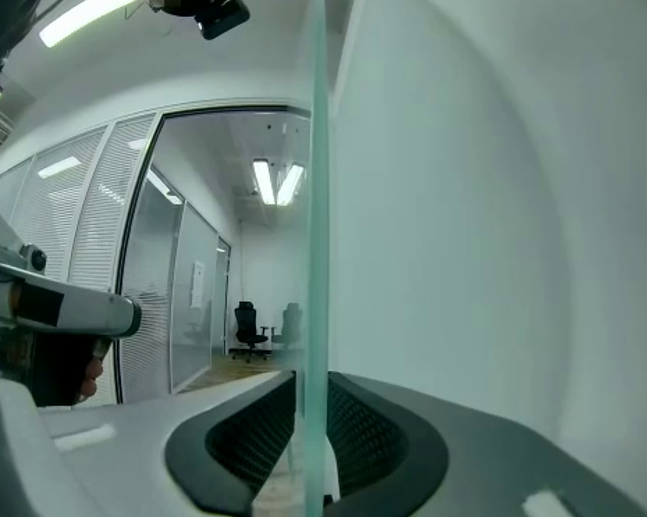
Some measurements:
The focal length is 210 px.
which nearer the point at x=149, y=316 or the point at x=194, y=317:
the point at x=149, y=316
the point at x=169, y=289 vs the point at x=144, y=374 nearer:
the point at x=144, y=374
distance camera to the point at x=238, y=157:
3.00 m
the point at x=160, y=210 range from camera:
1.64 m
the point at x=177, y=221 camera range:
1.93 m
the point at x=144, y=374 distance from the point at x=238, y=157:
3.08 m
